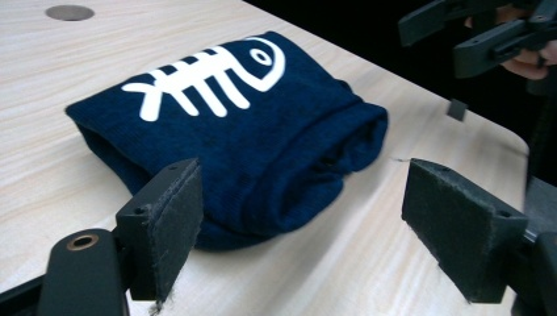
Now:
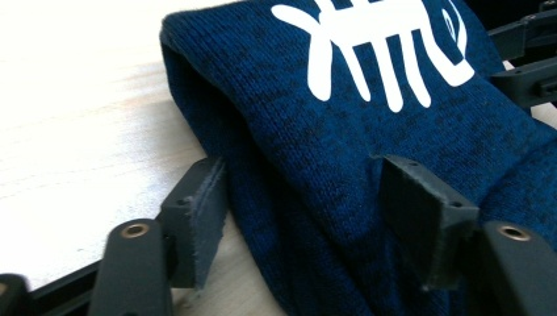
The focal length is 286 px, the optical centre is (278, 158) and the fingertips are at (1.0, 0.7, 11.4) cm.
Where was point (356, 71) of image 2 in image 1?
[185, 102]
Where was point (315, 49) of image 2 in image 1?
[148, 99]
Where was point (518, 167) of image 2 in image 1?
[311, 125]
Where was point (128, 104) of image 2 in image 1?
[67, 161]
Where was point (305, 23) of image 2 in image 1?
[143, 88]
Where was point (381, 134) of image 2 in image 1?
[212, 131]
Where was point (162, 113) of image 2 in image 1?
[88, 161]
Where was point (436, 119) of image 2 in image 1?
[254, 112]
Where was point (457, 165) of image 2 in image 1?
[268, 133]
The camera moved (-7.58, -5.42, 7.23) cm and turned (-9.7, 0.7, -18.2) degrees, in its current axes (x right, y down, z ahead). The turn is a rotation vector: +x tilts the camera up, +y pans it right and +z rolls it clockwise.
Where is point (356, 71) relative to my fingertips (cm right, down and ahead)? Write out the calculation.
In image 1: (185, 102)
Lens distortion: small
Without the rotation = (185, 102) rotated by (9.7, -0.7, 18.2) degrees = (207, 21)
Parallax in x = 207 − 356 = -149 px
Pixels from centre = 207 − 278 = -71 px
Depth = (focal length × move right − pixels from centre × move ahead) ÷ parallax = (286 × (-7.58) − (-71) × 7.23) ÷ (-149) = (-2167.88 − (-513.33)) ÷ (-149) = -1654.55 ÷ (-149) = 11.1 cm
Right of the camera = (x − centre x) × depth ÷ focal length = (356 − 278) × 11.1 ÷ 286 = 3.0 cm
Down from the camera = (y − centre y) × depth ÷ focal length = (71 − 158) × 11.1 ÷ 286 = -3.4 cm
From the fingertips = (right, down, depth) − fingertips = (3.0, -3.4, 11.1) − (1.0, 0.7, 11.4) = (2.0, -4.1, -0.3) cm
Between the fingers? no
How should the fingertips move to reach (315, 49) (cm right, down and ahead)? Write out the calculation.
In image 1: (148, 99)
Lens distortion: small
Without the rotation = (148, 99) rotated by (9.7, -0.7, 18.2) degrees = (170, 5)
Parallax in x = 170 − 315 = -145 px
Pixels from centre = 170 − 278 = -108 px
Depth = (focal length × move right − pixels from centre × move ahead) ÷ parallax = (286 × (-7.58) − (-108) × 7.23) ÷ (-145) = (-2167.88 − (-780.84)) ÷ (-145) = -1387.04 ÷ (-145) = 9.6 cm
Right of the camera = (x − centre x) × depth ÷ focal length = (315 − 278) × 9.6 ÷ 286 = 1.2 cm
Down from the camera = (y − centre y) × depth ÷ focal length = (49 − 158) × 9.6 ÷ 286 = -3.7 cm
From the fingertips = (right, down, depth) − fingertips = (1.2, -3.7, 9.6) − (1.0, 0.7, 11.4) = (0.2, -4.4, -1.8) cm
Between the fingers? no
